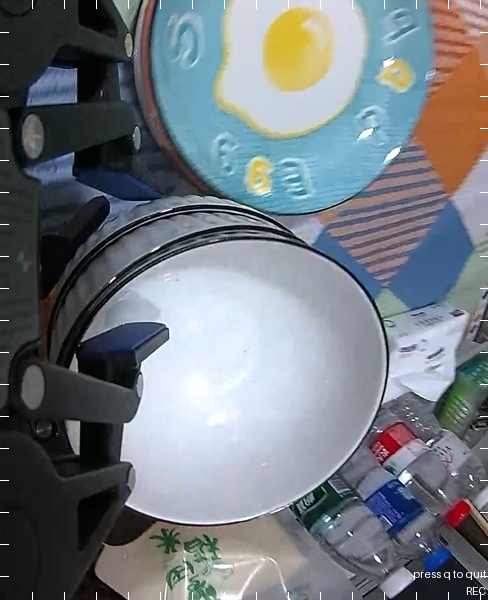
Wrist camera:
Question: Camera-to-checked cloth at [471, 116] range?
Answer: 366 millimeters

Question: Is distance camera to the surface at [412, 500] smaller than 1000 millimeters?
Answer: yes

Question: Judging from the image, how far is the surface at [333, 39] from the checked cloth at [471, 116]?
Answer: 225 millimeters

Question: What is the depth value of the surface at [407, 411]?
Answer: 529 millimeters

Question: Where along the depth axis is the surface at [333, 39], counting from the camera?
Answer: 231 millimeters

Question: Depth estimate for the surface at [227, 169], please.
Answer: 234 millimeters

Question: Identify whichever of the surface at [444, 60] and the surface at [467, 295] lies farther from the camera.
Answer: the surface at [467, 295]

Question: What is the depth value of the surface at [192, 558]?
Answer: 318 millimeters

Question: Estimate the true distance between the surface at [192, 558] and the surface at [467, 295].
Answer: 484 millimeters

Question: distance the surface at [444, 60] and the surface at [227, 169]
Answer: 250 millimeters

